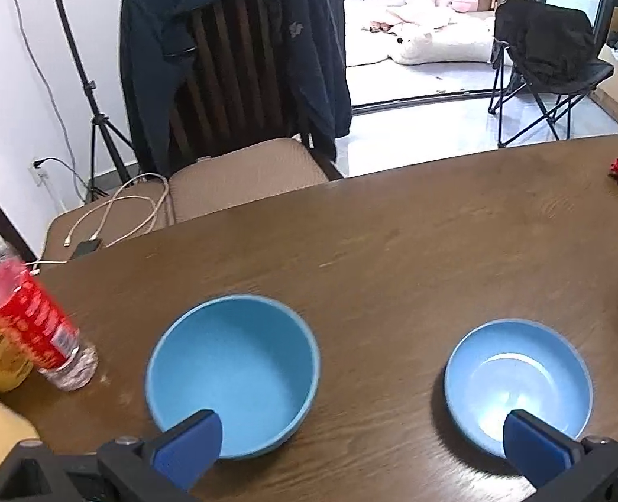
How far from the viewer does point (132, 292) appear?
514 millimetres

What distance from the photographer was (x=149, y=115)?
1004 millimetres

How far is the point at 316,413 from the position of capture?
38.9cm

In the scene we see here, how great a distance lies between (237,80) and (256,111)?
0.350ft

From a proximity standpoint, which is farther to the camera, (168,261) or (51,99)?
(51,99)

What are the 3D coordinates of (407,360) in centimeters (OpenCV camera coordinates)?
(9.6, 10.7, 41.4)

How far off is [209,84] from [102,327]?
2.479ft

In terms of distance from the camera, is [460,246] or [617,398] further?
[460,246]

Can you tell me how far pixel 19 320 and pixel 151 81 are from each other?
2.578 ft

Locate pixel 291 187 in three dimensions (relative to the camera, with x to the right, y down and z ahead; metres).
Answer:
(-0.042, -0.145, 0.995)

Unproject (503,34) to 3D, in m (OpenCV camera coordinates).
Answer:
(0.811, -0.990, 1.651)

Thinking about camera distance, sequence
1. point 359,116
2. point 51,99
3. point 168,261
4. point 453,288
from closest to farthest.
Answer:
point 453,288 → point 168,261 → point 51,99 → point 359,116

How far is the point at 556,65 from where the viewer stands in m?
1.61

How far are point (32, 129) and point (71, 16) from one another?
0.40 meters

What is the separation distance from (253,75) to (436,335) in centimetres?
87.5

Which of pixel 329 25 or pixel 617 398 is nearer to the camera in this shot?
pixel 617 398

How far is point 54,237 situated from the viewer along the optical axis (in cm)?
104.4

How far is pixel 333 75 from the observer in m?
1.15

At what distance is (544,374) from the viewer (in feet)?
1.23

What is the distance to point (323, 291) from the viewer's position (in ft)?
1.58

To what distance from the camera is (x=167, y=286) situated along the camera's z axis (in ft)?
1.69

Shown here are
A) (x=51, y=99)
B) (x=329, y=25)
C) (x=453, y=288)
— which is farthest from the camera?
(x=51, y=99)
